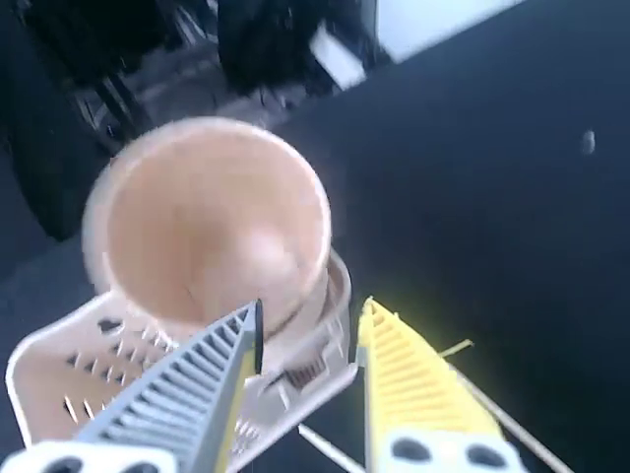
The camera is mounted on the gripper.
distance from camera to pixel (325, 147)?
43.3 cm
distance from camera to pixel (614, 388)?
29.9 cm
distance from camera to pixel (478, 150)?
40.1 cm
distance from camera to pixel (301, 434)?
31.9 cm
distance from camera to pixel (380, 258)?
37.0 cm
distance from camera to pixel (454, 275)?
35.3 cm
